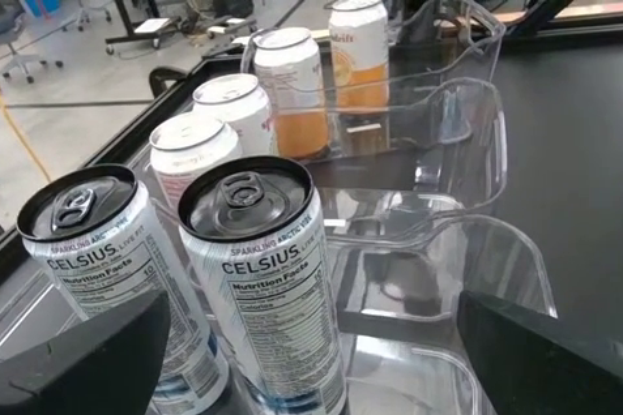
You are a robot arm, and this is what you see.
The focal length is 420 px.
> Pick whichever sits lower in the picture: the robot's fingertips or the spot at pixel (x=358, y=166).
the robot's fingertips
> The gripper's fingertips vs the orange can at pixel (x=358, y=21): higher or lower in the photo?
lower
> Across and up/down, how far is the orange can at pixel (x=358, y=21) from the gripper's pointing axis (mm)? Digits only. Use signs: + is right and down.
[+67, -116]
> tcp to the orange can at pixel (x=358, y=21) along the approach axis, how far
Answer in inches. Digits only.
14.5
